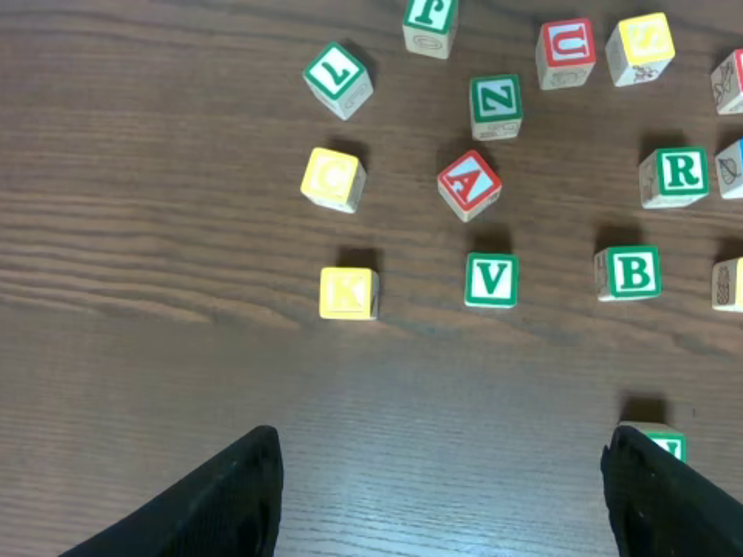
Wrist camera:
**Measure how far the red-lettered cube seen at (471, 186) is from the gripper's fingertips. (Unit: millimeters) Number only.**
228

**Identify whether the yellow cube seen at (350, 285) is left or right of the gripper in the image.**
left

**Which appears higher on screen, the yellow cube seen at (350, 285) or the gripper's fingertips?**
the yellow cube seen at (350, 285)

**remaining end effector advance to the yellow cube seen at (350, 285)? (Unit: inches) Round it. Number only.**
8

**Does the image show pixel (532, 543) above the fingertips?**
no

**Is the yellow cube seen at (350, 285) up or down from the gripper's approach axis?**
down

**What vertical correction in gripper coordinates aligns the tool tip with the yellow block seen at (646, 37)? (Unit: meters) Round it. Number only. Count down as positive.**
-0.07

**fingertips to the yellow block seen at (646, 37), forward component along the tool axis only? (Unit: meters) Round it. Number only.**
0.27

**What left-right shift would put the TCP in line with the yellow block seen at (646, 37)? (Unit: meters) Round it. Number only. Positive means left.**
-0.13

